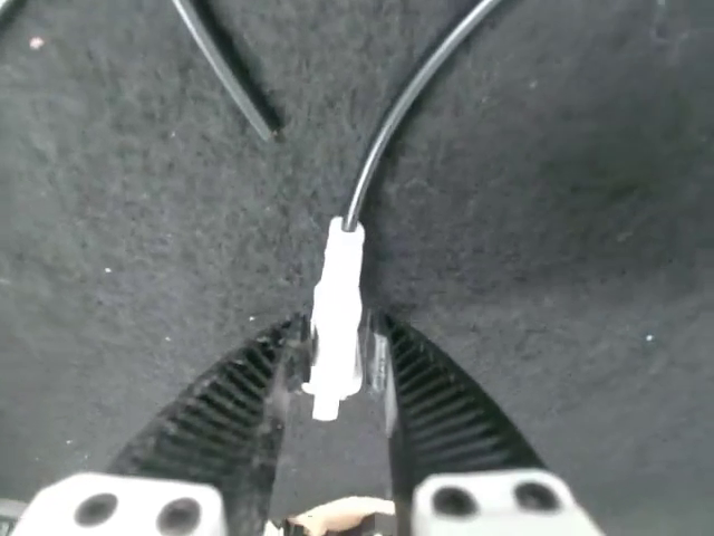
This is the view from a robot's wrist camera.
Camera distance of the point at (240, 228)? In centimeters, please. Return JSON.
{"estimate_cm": 11.8}
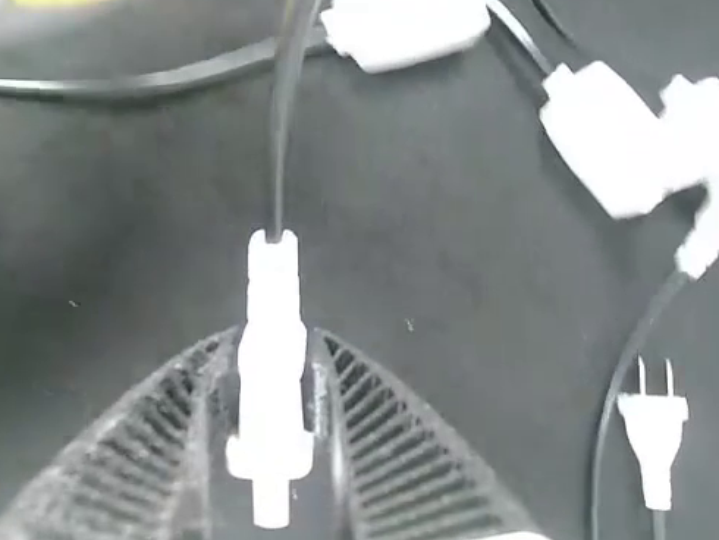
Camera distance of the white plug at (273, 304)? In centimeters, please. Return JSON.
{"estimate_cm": 13.0}
